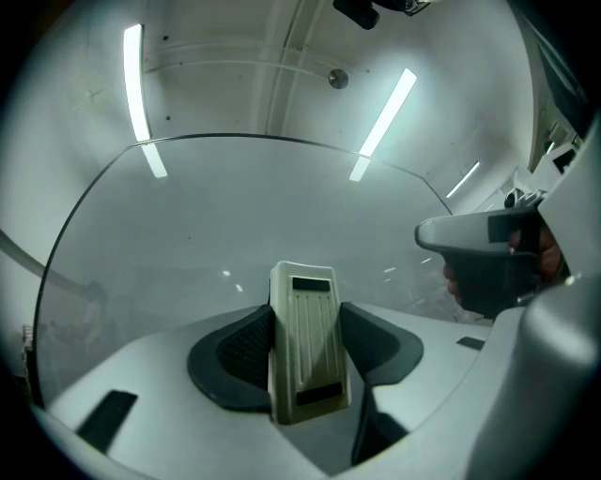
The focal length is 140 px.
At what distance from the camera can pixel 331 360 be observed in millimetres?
78

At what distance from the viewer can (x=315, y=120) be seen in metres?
1.795

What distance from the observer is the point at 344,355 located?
81mm

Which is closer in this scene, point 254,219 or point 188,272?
point 188,272

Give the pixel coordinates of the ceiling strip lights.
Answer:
[135, 84]

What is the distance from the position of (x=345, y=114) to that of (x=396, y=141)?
1139mm

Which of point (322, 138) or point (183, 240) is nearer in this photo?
point (183, 240)

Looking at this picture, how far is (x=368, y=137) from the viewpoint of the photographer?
1.422m

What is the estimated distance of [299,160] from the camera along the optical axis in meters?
0.306

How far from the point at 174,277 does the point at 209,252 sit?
1.88 inches

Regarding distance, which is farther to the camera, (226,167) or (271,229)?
(226,167)

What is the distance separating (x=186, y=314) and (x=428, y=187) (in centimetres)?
90.8

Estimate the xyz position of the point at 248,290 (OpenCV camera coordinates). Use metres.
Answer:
(-0.054, 0.053, 0.133)

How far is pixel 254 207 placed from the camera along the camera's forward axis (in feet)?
0.639

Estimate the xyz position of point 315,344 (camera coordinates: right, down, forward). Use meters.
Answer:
(0.009, 0.072, 0.082)

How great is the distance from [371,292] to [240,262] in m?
0.160

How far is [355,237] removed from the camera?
0.207 metres

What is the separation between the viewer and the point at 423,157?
229.4 cm
